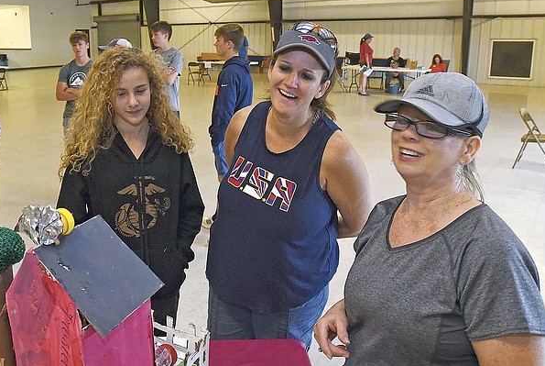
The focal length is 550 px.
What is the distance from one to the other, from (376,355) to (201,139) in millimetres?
7239

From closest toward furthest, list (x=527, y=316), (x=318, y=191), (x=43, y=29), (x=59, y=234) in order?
1. (x=59, y=234)
2. (x=527, y=316)
3. (x=318, y=191)
4. (x=43, y=29)

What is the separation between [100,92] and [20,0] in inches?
922

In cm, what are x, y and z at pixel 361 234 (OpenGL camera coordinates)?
(22, -13, -137)

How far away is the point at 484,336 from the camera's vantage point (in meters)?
0.98

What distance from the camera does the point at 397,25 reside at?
17.4m

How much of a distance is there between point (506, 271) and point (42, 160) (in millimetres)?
6833

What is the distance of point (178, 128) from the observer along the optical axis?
194cm

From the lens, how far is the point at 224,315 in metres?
1.80

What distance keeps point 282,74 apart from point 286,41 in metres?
0.10

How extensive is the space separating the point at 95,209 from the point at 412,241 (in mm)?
1109

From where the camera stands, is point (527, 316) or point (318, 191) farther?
point (318, 191)

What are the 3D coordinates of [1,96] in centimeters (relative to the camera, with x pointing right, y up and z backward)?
(-679, 216, -1345)

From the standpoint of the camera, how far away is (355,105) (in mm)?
12290

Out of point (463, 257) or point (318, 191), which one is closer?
point (463, 257)

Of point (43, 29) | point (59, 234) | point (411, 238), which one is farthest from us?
point (43, 29)

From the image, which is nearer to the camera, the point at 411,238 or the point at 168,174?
the point at 411,238

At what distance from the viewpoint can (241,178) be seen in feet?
5.71

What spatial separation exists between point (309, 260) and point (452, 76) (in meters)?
0.79

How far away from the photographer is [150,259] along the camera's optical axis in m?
1.89

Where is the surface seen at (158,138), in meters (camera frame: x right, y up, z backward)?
(-0.39, 0.15, -1.89)

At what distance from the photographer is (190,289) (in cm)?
358

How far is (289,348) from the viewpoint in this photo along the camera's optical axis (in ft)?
4.82
